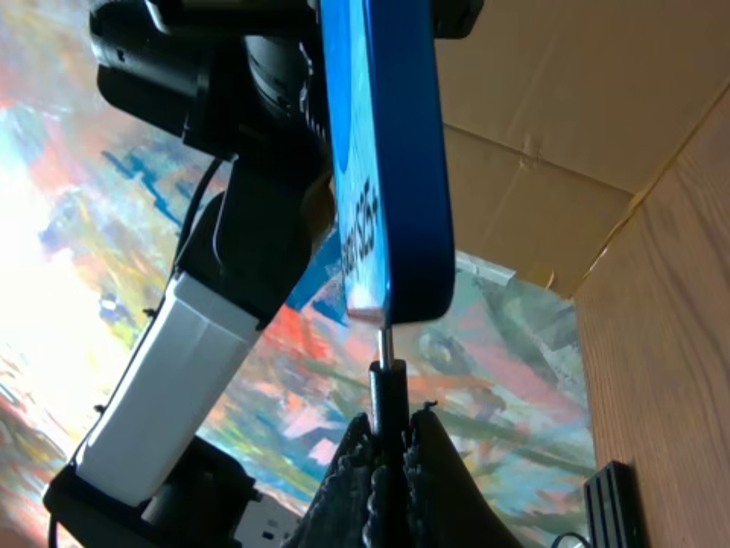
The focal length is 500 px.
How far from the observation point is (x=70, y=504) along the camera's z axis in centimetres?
31.3

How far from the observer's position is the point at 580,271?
81.1 cm

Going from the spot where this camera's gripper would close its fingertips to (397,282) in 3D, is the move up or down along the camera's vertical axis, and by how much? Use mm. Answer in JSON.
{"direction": "up", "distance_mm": 33}

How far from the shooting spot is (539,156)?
710mm

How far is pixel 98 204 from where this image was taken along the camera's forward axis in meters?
1.03

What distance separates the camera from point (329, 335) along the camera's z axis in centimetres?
109.1

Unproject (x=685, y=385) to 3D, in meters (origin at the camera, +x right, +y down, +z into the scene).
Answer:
(0.319, 0.111, 0.478)

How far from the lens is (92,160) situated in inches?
37.86

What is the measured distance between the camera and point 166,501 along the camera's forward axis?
357 millimetres

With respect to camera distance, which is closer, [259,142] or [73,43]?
[259,142]

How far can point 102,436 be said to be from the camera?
1.007 ft

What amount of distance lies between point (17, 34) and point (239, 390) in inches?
34.90

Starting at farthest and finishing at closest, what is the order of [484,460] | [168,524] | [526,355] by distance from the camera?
[484,460] > [526,355] > [168,524]

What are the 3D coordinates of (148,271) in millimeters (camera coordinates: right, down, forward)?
(-485, -5, 1120)

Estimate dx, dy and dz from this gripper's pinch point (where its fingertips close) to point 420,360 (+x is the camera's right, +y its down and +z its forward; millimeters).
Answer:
(118, 150, 967)

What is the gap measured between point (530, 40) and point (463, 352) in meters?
0.60

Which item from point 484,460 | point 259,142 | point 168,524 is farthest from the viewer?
point 484,460

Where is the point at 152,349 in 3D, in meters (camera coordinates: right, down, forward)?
(-0.117, 0.042, 0.276)

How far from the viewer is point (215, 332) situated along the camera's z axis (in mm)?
266

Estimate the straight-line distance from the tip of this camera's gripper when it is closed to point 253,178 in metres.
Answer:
0.18

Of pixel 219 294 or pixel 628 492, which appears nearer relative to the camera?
pixel 219 294

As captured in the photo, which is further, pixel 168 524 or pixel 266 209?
pixel 168 524

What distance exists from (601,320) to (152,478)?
61.8 centimetres

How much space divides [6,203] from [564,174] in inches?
45.09

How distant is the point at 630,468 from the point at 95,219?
3.492 ft

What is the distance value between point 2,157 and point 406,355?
0.93 m

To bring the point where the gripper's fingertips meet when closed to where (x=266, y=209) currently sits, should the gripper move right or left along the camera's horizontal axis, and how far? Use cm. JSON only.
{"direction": "left", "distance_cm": 5.1}
